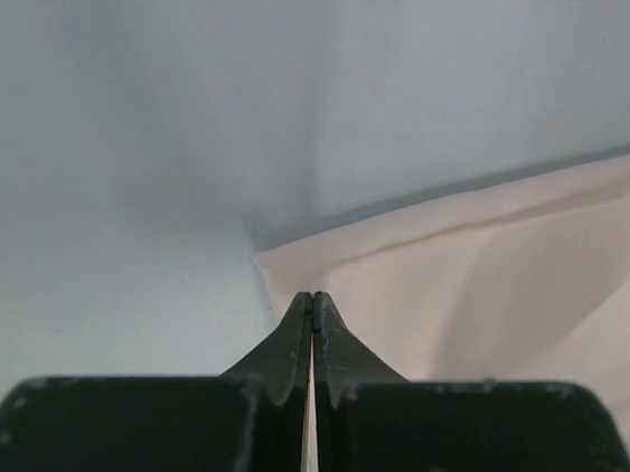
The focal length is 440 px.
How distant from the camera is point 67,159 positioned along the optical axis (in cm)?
13.4

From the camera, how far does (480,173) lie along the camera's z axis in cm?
17.8

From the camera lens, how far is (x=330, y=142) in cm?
15.5

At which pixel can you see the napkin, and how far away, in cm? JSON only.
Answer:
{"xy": [481, 282], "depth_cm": 20.5}

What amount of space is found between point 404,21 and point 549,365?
21.4 centimetres

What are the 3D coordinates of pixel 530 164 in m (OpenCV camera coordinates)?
(0.091, -0.030, 0.183)

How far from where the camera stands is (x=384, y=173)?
0.17 m

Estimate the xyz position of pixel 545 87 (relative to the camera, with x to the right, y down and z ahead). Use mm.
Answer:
(89, -57, 168)

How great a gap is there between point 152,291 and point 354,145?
92mm

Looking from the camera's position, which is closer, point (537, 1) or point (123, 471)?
point (123, 471)

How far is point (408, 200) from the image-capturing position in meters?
0.17

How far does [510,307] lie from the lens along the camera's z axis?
0.719 feet

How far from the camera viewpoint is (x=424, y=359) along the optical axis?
0.22m

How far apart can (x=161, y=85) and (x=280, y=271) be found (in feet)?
0.26

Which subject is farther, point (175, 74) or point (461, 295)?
point (461, 295)

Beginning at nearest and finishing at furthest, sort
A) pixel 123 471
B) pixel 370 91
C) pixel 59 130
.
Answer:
pixel 123 471 < pixel 59 130 < pixel 370 91

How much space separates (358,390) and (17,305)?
0.16m

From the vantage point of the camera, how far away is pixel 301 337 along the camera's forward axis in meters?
0.10
